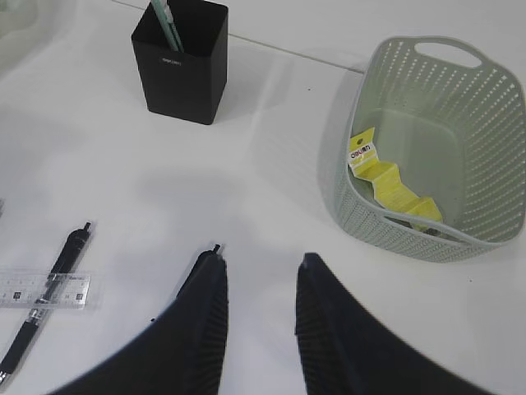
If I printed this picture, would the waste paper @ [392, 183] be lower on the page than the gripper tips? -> No
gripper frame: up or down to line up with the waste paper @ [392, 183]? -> down
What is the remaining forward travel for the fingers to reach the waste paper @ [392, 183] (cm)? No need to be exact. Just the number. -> 28
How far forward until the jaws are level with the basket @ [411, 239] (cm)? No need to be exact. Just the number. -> 19
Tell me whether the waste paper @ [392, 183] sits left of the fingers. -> No
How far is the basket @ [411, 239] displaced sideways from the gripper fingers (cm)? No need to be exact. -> 13 to the right
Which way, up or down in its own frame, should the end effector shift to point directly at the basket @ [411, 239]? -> down
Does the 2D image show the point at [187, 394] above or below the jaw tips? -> Below
